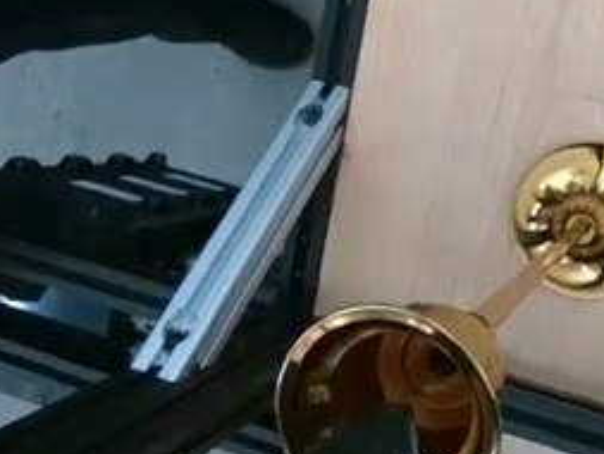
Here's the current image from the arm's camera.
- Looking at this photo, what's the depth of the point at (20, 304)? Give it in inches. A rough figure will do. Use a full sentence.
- The camera is separated from the point at (20, 304) by 18 inches.
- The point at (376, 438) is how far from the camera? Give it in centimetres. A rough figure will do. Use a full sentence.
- In this image, the depth of the point at (376, 438) is roughly 9 centimetres.
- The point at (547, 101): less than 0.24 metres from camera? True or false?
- False.
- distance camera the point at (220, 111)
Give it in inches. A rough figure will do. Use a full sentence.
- The estimated depth of the point at (220, 111) from the camera is 42 inches.
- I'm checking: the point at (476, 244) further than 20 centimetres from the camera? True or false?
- True.
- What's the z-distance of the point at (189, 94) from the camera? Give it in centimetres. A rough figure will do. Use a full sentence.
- In camera coordinates, the point at (189, 94) has a depth of 109 centimetres.
